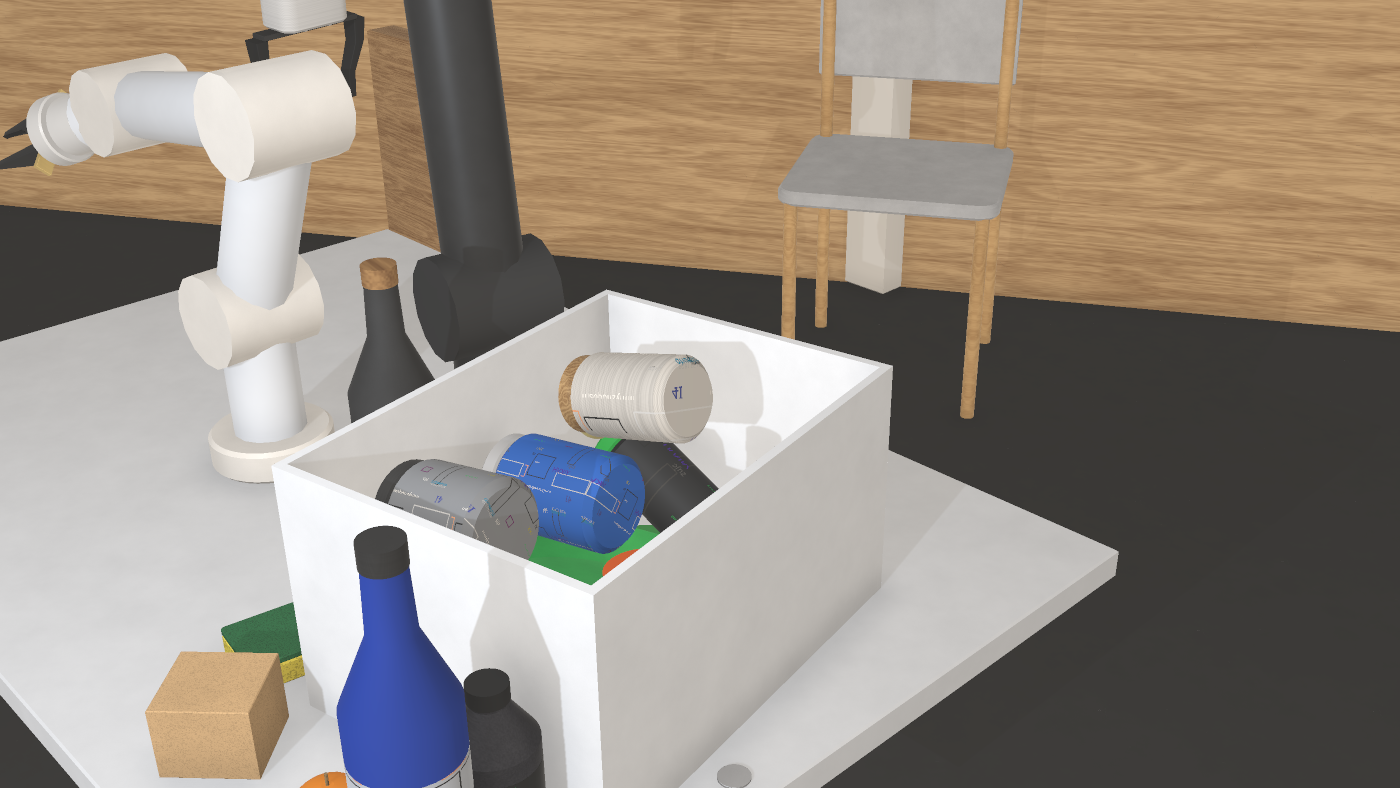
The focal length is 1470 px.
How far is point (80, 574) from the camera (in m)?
1.345
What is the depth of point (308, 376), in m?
1.713
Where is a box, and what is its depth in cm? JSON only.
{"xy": [218, 715], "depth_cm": 106.9}
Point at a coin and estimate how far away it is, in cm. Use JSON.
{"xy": [734, 776], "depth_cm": 109.1}
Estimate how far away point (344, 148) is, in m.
1.338
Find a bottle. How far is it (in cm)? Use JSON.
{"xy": [399, 684], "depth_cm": 84.7}
